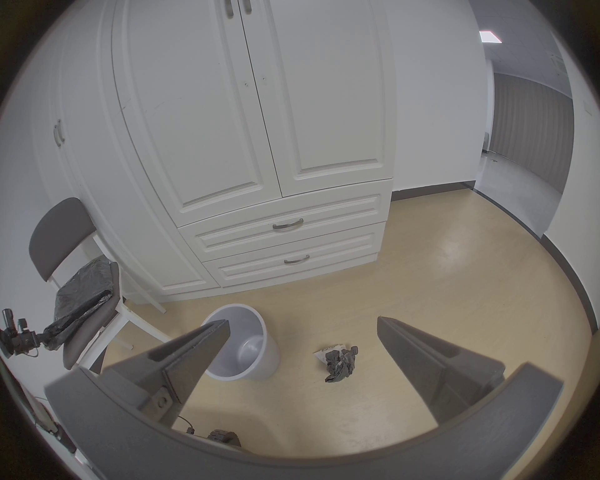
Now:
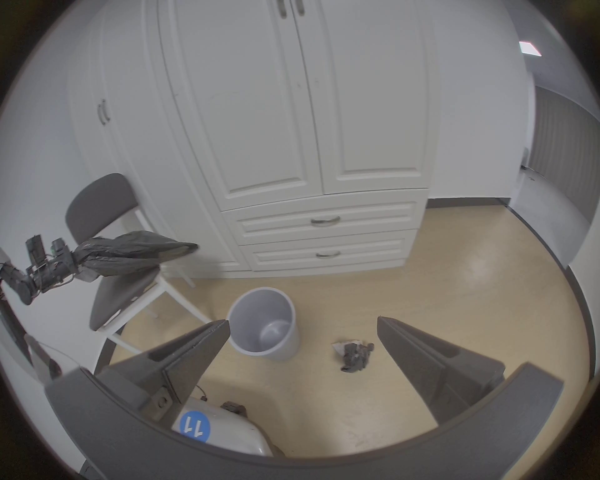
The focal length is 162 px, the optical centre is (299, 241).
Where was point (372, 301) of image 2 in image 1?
[350, 302]
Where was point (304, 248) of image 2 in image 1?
[271, 256]
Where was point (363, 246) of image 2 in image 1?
[332, 246]
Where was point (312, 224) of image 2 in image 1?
[275, 230]
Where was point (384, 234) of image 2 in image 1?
[352, 232]
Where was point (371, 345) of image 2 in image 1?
[355, 348]
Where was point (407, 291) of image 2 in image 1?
[384, 285]
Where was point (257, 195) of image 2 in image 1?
[212, 205]
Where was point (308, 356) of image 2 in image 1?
[292, 370]
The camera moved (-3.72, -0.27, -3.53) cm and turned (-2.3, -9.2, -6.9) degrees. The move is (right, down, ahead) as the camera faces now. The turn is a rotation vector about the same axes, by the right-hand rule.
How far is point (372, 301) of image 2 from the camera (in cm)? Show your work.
In image 1: (350, 302)
Lens distortion: too large to triangulate
Depth: about 66.9 cm
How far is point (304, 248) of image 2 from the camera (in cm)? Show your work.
In image 1: (271, 256)
Lens distortion: small
Without the rotation = (271, 256) rotated by (2.3, 9.2, 6.9) degrees = (296, 247)
Parallax in x = 296 - 304 = -8 px, too small to triangulate
Depth: about 70.0 cm
